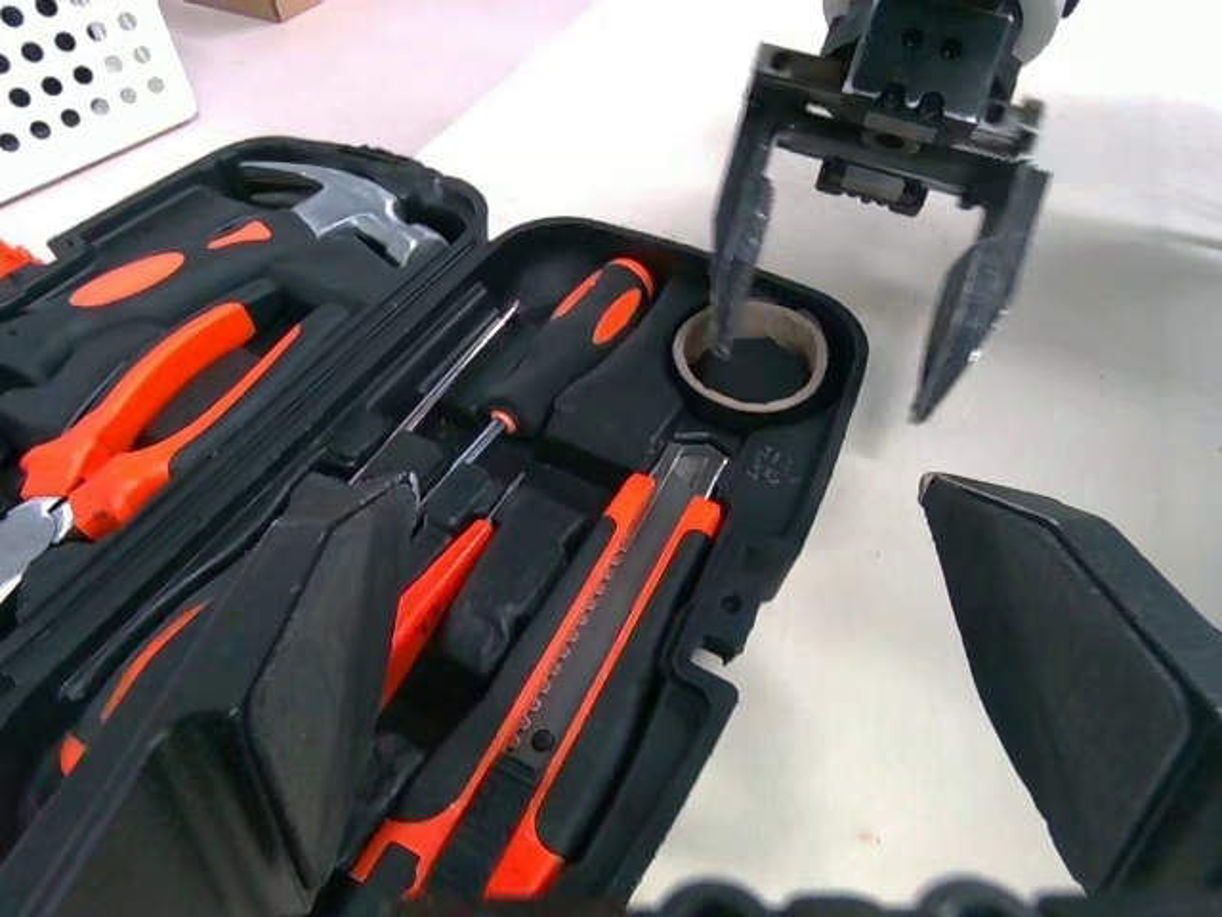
What's the actual width across the screwdriver handle at (596,316) in inches?
Answer: ~0.8 in
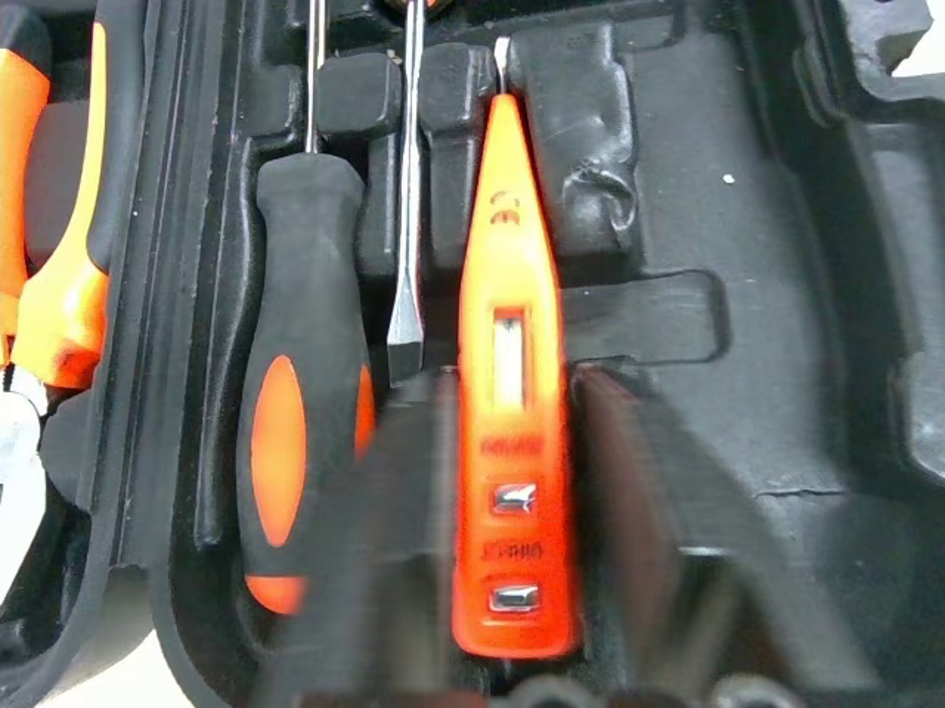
What's the actual width across the slim orange tester screwdriver at (513,581) in inches?
Answer: ~0.6 in
